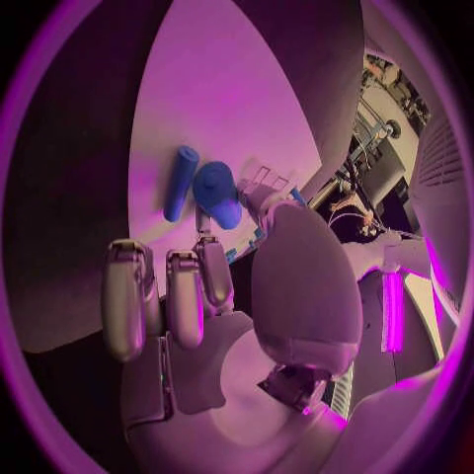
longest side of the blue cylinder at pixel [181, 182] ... 48 mm
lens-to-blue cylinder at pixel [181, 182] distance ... 79 mm
